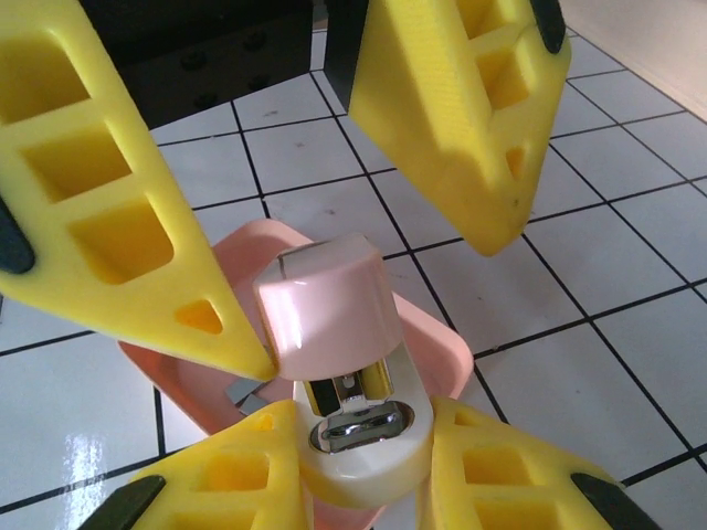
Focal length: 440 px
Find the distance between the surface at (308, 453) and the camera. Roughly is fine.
0.07 meters
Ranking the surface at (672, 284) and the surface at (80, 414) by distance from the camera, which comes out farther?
the surface at (672, 284)
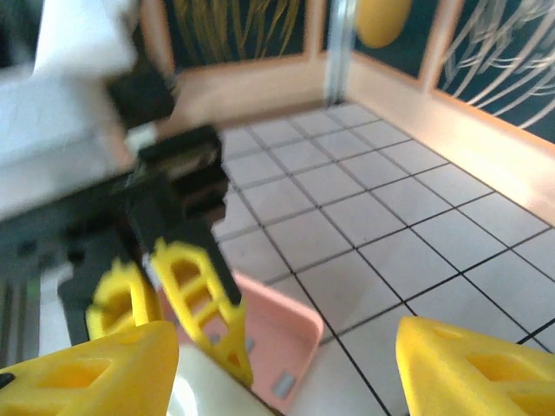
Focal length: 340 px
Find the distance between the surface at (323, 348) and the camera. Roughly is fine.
0.37 meters
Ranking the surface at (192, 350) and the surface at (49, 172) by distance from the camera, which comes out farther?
the surface at (192, 350)
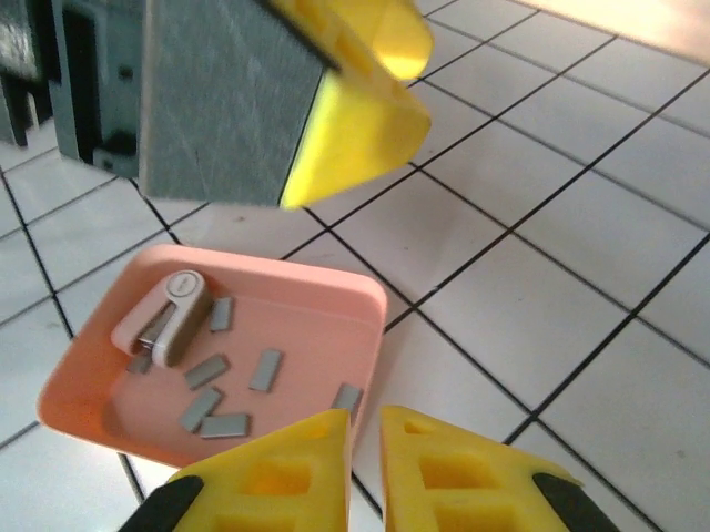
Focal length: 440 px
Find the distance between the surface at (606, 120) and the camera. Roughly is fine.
0.40 meters
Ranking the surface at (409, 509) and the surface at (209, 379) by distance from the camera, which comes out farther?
the surface at (209, 379)
